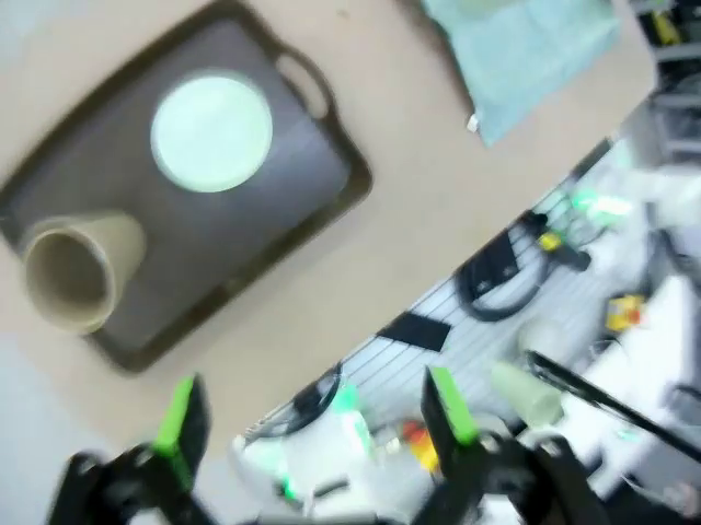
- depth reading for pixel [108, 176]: 15.1 inches
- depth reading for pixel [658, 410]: 38.3 inches
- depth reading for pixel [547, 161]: 20.8 inches
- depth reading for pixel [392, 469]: 29.5 inches
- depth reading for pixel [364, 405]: 28.0 inches
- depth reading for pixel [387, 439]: 27.1 inches
